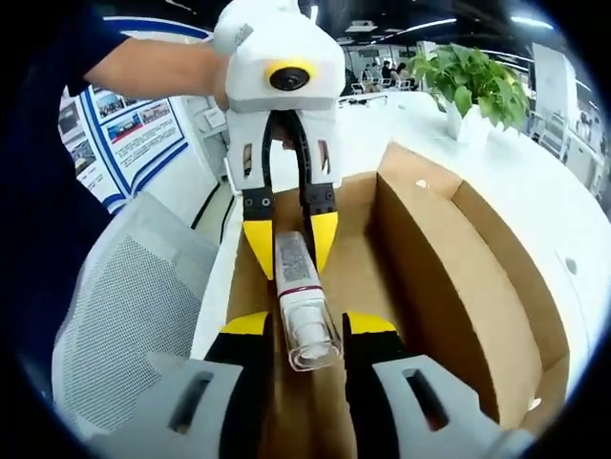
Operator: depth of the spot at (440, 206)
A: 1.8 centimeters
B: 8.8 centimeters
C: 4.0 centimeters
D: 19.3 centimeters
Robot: D
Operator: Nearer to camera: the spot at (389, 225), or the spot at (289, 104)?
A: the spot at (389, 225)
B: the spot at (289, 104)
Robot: B
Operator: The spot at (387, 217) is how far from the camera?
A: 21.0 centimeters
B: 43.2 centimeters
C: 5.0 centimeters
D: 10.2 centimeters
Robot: A
